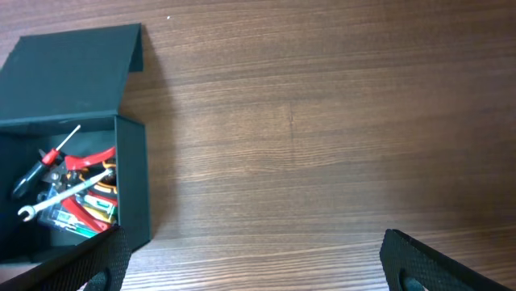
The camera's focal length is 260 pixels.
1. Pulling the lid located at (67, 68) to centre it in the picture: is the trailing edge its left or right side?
Left
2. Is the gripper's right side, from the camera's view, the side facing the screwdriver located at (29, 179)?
No
